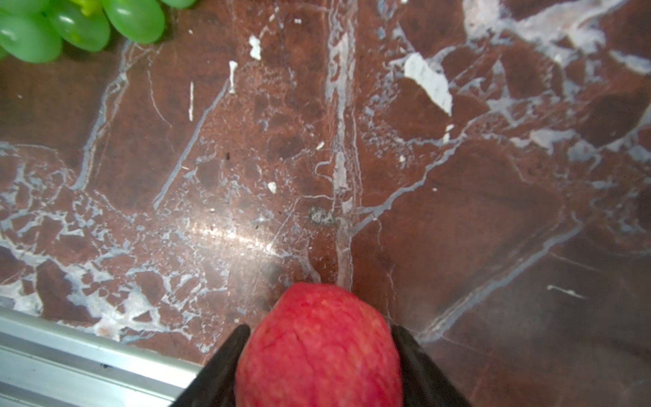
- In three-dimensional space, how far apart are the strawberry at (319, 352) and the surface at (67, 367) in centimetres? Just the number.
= 15.7
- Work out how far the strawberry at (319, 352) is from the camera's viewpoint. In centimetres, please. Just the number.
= 6.7
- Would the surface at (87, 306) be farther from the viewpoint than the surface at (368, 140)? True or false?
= true
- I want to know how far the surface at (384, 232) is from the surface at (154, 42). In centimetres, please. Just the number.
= 12.8
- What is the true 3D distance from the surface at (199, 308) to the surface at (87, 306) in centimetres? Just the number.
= 6.2
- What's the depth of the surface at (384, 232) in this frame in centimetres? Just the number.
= 10.4
